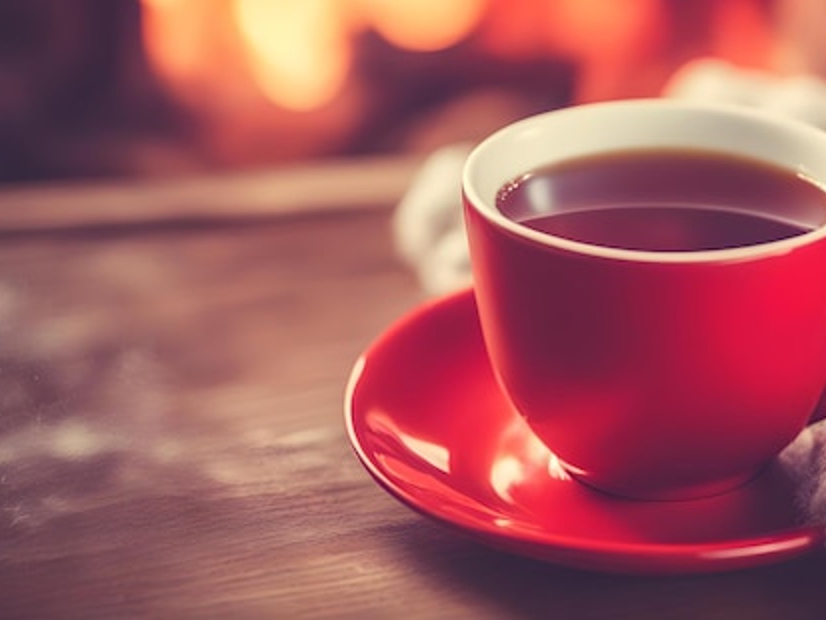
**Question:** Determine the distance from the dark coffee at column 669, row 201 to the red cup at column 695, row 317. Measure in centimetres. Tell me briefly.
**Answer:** Around 6.6 cm, point to point.

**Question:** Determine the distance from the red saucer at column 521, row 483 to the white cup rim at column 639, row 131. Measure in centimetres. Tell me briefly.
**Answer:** Around 8.8 cm, point to point.

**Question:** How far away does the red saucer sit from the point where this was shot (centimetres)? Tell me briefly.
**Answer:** Somewhere near 40.6 cm.

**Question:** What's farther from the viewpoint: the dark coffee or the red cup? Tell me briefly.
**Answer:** The dark coffee.

